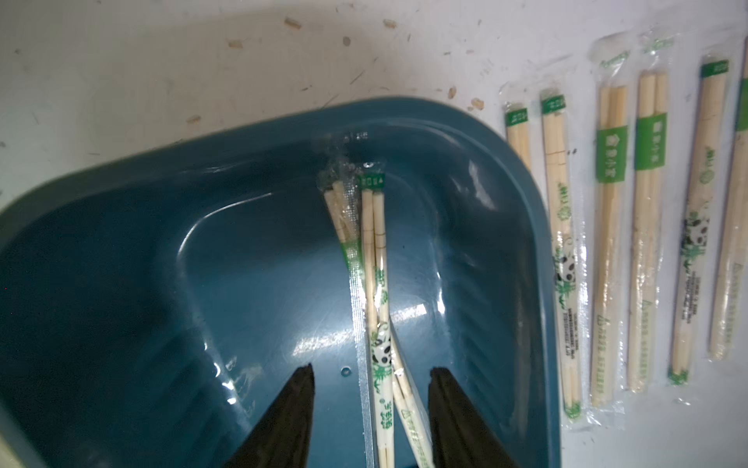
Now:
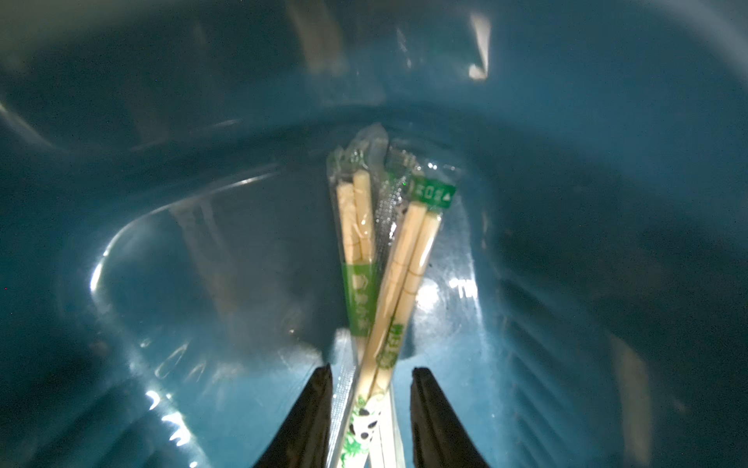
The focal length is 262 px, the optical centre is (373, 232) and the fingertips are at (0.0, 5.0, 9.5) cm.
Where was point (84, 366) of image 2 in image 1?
[164, 316]
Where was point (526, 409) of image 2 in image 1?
[473, 371]
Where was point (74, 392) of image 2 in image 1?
[155, 335]
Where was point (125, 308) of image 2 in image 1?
[193, 275]
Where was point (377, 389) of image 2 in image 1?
[381, 320]
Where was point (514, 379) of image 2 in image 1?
[464, 352]
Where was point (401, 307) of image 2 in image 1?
[377, 258]
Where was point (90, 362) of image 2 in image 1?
[167, 313]
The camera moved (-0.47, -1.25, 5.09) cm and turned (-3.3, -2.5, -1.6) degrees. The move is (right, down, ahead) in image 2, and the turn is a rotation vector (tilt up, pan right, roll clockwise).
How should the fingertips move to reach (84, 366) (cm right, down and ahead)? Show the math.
Match in image 1: (164, 316)
Lens distortion: small
With the camera's turn undone = (164, 316) rotated by (3.3, 2.5, 1.6) degrees = (183, 292)
Shift in x = 183 - 84 = 99 px
Pixels from centre = 183 - 373 = -190 px
Depth = (focal length * move right - pixels from centre * move ahead) / shift = (262 * (-0.47) - (-190) * 5.09) / 99 = (-123.14 - (-967.1)) / 99 = 843.96 / 99 = 8.5 cm
Right of the camera: about -9.4 cm
Down from the camera: about 4.1 cm
Offset = (right, down, depth) - fingertips = (-9.4, 4.1, 8.5) - (0.0, 5.0, 9.5) = (-9.4, -0.9, -1.0) cm
Would closing now pinch that exact spot? no
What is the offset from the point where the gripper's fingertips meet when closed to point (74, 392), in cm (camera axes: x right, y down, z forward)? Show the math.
Match in image 1: (155, 335)
Lens distortion: small
With the camera's turn undone = (155, 335) rotated by (3.3, 2.5, 1.6) degrees = (175, 309)
Shift in x = 175 - 74 = 101 px
Pixels from centre = 175 - 373 = -198 px
Depth = (focal length * move right - pixels from centre * move ahead) / shift = (262 * (-0.47) - (-198) * 5.09) / 101 = (-123.14 - (-1007.82)) / 101 = 884.68 / 101 = 8.8 cm
Right of the camera: about -10.0 cm
Down from the camera: about 5.1 cm
Offset = (right, down, depth) - fingertips = (-10.0, 5.1, 8.8) - (0.0, 5.0, 9.5) = (-10.0, 0.1, -0.7) cm
Would closing now pinch that exact spot? no
